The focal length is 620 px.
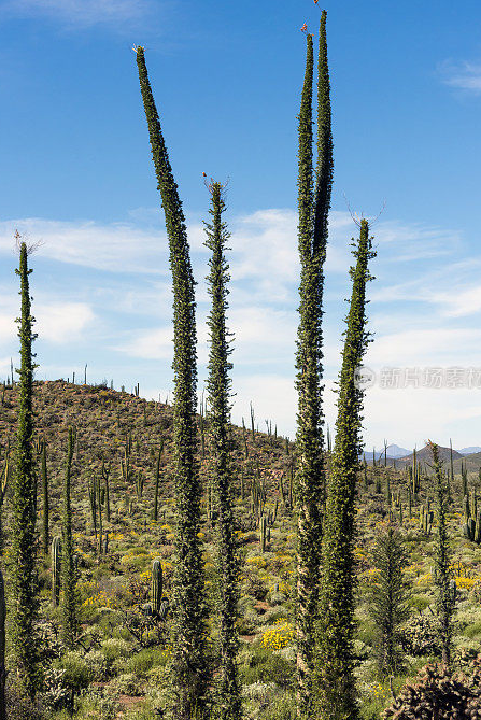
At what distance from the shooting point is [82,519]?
49384mm

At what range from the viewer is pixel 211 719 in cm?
1338

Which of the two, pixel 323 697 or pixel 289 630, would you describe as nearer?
pixel 323 697

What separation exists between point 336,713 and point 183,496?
18.1 feet

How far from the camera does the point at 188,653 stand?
1402 centimetres

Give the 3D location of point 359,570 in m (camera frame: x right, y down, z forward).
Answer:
(7.05, 12.46, 36.44)

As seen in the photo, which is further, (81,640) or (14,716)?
(81,640)

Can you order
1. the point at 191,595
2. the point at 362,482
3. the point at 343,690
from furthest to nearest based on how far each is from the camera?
the point at 362,482 > the point at 191,595 > the point at 343,690

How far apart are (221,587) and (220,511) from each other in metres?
1.79

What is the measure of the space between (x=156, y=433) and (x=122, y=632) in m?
47.9

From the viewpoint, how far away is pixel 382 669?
18.6 m

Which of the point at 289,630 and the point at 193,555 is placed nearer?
the point at 193,555

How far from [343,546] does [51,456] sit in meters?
55.3

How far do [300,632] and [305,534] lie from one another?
86.7 inches

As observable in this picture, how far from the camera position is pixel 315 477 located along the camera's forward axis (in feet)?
48.9

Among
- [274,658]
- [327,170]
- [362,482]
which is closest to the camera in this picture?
[327,170]

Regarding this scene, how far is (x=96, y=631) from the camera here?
2406 centimetres

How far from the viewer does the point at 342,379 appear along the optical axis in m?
13.3

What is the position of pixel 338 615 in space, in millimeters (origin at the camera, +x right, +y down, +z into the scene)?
(1952, 5092, 12290)

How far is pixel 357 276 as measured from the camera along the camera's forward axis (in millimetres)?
13441

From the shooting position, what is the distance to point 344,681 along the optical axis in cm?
1200

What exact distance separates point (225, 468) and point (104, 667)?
9443 mm

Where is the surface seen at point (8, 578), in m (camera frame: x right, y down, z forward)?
(-5.96, 5.61, 15.79)
